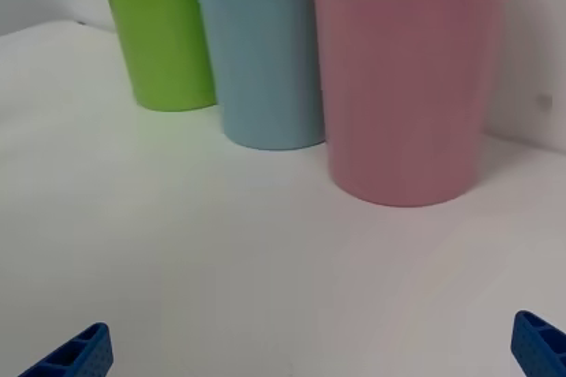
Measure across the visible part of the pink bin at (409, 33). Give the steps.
Actual size ≈ 14.6 cm
Opposite edges: (320, 60), (495, 60)
Size in the image = 495 − 320 = 175 px
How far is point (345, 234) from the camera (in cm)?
45.7
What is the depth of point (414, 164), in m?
0.46
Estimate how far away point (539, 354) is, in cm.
12.6
